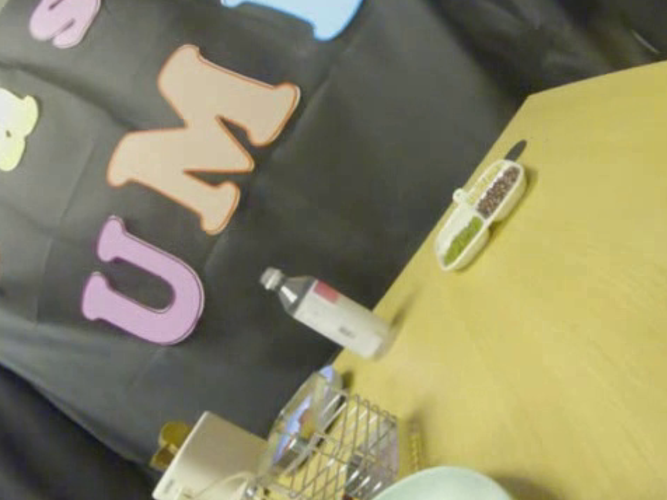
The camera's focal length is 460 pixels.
1. Which one is less deep in the scene, point <14, 373> or point <510, 149>? Use a full sentence.
Between point <510, 149> and point <14, 373>, the nearer to the camera turns out to be point <510, 149>.
2. how far apart point <509, 346> and point <450, 139>
Use a full sentence.
Point <509, 346> and point <450, 139> are 58.8 cm apart.
3. Point <339, 193> — depth? Use a full sentence.
Point <339, 193> has a depth from the camera of 90.3 cm.
4. Give me the depth of point <136, 228>. Use a full sentence.
From where the picture was taken, point <136, 228> is about 98.9 cm away.
5. Between point <450, 139> and point <509, 346>, which is nearer the lens? Use a full sentence.
Checking point <509, 346> against point <450, 139>, the one with less depth is point <509, 346>.
